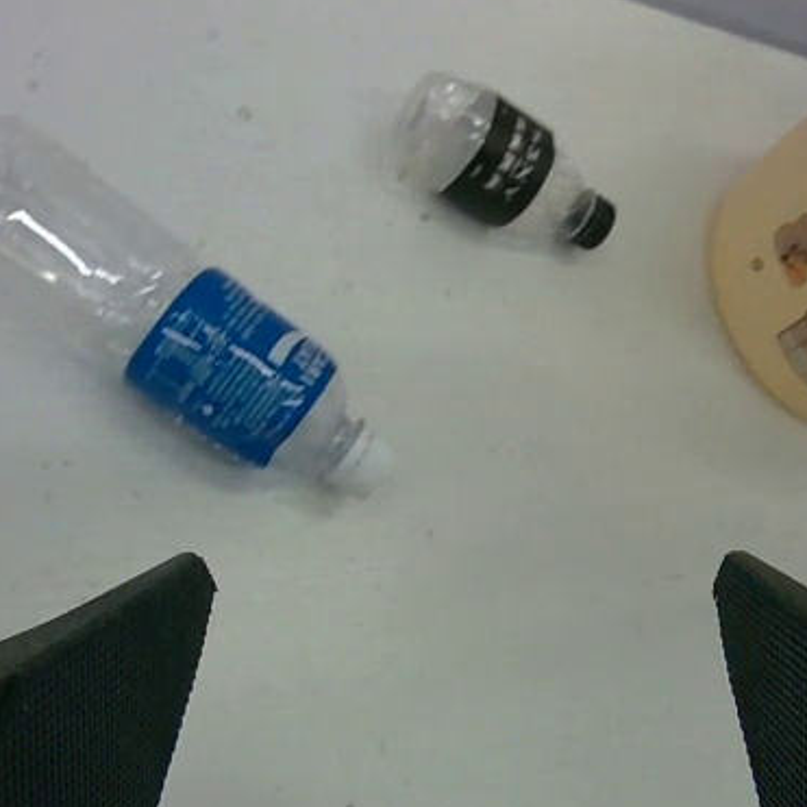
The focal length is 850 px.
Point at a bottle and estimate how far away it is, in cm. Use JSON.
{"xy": [14, 214], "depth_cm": 32.7}
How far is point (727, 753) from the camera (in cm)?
48.1
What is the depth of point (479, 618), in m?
0.43
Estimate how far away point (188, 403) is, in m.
0.34
